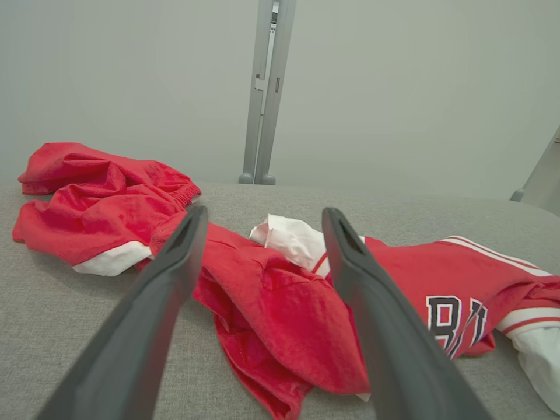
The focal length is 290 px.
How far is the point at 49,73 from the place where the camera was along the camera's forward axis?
570 mm

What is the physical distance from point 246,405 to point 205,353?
0.153 feet

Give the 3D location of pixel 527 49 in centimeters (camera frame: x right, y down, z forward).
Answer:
(68.8, -44.5, 79.5)

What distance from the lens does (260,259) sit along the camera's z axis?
0.221 meters

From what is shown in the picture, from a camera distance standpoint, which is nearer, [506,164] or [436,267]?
[436,267]

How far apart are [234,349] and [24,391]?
14.2 centimetres

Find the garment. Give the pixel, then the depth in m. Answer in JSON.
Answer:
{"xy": [280, 309], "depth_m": 0.219}

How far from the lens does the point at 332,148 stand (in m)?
0.823

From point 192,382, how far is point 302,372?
0.077 m

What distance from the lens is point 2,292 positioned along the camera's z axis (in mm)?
221

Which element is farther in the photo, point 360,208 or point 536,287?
point 360,208

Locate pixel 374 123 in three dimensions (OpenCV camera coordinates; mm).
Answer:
(264, -242, 812)

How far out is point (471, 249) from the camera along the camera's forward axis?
28.0cm

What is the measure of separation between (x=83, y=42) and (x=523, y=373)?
2.836ft

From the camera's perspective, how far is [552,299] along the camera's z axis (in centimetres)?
26.6

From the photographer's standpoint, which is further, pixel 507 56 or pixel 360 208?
pixel 507 56

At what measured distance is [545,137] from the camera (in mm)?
974

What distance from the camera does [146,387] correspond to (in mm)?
60
